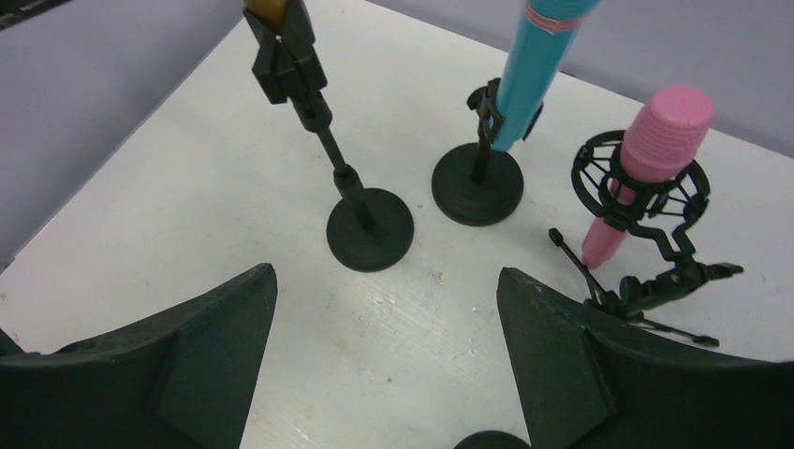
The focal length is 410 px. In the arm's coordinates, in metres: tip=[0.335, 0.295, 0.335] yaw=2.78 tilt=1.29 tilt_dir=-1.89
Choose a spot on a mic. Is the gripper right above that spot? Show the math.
Mic: pixel (666, 135)
Going straight down, the gripper lands at: (426, 360)
Offset right in the picture ≈ 0.166 m
Offset up in the picture ≈ 0.112 m
Picture right, in the arm's axes = (cos(yaw), sin(yaw)) = (cos(2.78), sin(2.78)) = (-0.935, 0.354)
Picture up, in the arm's axes = (-sin(yaw), cos(yaw)) = (-0.354, -0.935)
Move = offset right × picture right + offset up × picture up = 0.166 × (-0.935, 0.354) + 0.112 × (-0.354, -0.935) = (-0.195, -0.046) m
Goal = tip + move = (0.335, 0.295) + (-0.195, -0.046) = (0.140, 0.249) m
Length of the move = √((-0.195)² + (-0.046)²) = 0.200 m
Lined up (within 0.02 m)? 0.200 ≥ 0.02, so no
